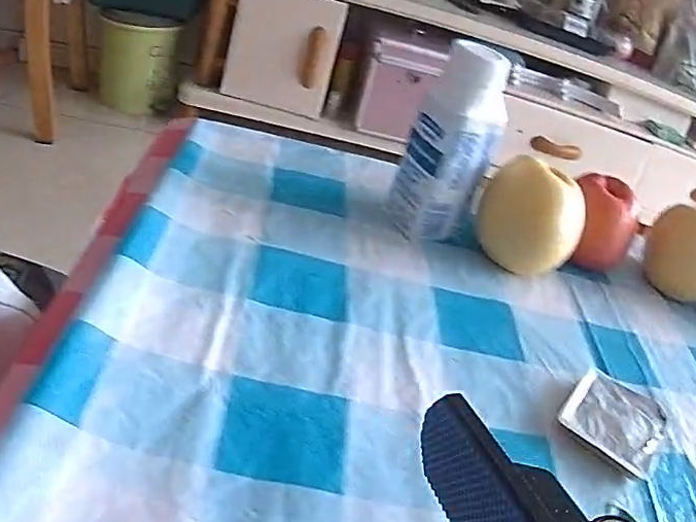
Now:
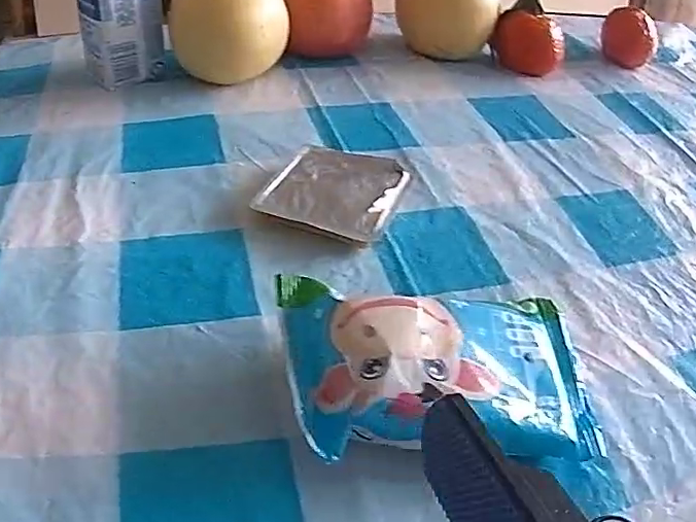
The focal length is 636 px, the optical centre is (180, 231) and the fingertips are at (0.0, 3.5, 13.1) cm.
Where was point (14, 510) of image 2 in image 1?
out of view
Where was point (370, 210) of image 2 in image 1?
[645, 450]
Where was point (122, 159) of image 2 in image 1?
[439, 329]
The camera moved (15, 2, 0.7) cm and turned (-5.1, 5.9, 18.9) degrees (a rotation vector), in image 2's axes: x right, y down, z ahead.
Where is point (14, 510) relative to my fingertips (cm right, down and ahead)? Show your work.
Match in image 1: out of view, so can't triangulate
Estimated depth ≈ 18.3 cm
Right of the camera ≈ -5.2 cm
Down from the camera ≈ 8.8 cm
From the fingertips = (right, down, depth) - fingertips = (-5.2, 8.8, 18.3) - (0.0, 3.5, 13.1) = (-5.2, 5.3, 5.2) cm
Between the fingers? no
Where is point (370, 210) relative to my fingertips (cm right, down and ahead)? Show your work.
Match in image 1: (645, 450)
Lens distortion: too large to triangulate
Estimated depth ≈ 27.3 cm
Right of the camera ≈ 8.5 cm
Down from the camera ≈ -0.9 cm
From the fingertips = (right, down, depth) - fingertips = (8.5, -0.9, 27.3) - (0.0, 3.5, 13.1) = (8.5, -4.4, 14.2) cm
Between the fingers? no
